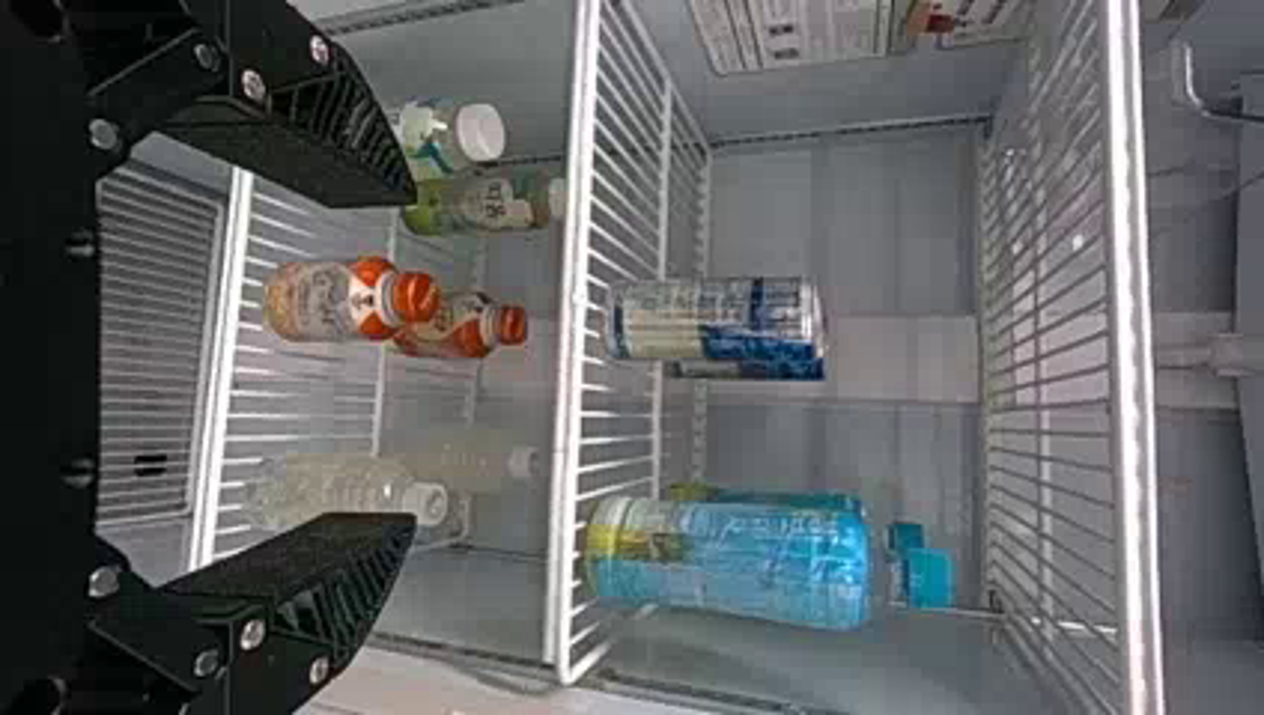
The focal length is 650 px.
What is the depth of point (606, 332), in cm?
41.8
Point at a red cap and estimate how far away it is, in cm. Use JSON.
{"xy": [511, 320], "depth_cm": 61.2}
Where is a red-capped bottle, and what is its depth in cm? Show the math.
Position in the image: (341, 302)
Opposite edges: (265, 305), (435, 293)
Size in pixels = sqrt((435 - 265)**2 + (305 - 293)**2) = 170 px
Actual size ~ 12.9 cm
Depth = focal length * actual size / size in pixels = 650 * 12.9 / 170 = 49.3 cm
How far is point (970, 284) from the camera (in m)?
0.641
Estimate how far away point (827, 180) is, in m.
0.688
